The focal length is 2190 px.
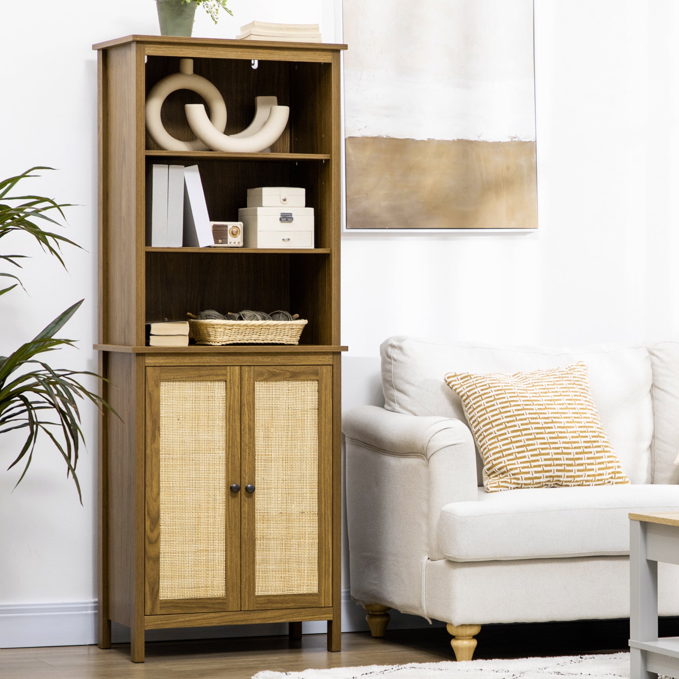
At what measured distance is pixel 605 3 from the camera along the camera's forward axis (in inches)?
315

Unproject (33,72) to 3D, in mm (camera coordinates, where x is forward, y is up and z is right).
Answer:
(6846, 836, -956)

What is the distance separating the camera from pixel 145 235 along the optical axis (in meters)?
6.44

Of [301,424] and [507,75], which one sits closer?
[301,424]

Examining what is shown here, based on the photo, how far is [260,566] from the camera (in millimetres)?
6391

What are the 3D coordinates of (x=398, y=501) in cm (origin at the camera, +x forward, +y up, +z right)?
(654, -49, 18)

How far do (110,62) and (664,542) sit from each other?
8.05 feet

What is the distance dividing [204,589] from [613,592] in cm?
117

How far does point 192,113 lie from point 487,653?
1.85 meters

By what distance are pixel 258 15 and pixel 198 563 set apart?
6.40ft

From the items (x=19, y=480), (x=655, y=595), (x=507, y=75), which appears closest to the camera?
(x=655, y=595)

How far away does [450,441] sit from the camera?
6120 mm

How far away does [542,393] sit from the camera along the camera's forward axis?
673 cm

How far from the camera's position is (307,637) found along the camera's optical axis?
705cm

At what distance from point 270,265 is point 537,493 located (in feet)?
4.59

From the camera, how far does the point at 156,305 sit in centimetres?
695

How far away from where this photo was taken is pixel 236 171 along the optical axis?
7.10 m

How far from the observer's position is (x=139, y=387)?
6.19 metres

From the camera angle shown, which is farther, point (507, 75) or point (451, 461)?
point (507, 75)

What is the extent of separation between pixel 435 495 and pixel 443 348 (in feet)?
3.48

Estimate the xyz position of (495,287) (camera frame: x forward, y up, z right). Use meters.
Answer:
(7.75, 0.19, 0.55)

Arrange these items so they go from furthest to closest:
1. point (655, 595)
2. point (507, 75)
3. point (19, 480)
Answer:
point (507, 75), point (19, 480), point (655, 595)

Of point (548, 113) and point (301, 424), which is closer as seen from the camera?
point (301, 424)
